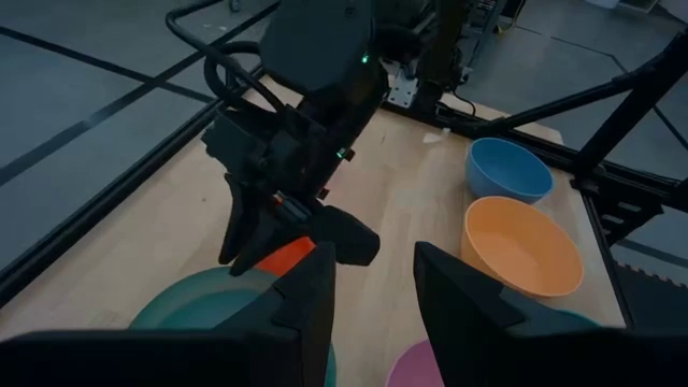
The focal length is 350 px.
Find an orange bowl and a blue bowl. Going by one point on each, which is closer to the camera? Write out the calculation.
Orange bowl: pixel (517, 246), depth ≈ 55.9 cm
Blue bowl: pixel (507, 172), depth ≈ 65.0 cm
Compare the depths: 55.9 < 65.0
Answer: orange bowl
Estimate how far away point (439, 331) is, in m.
0.09
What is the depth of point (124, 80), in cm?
186.9
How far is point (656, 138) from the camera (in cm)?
277.8
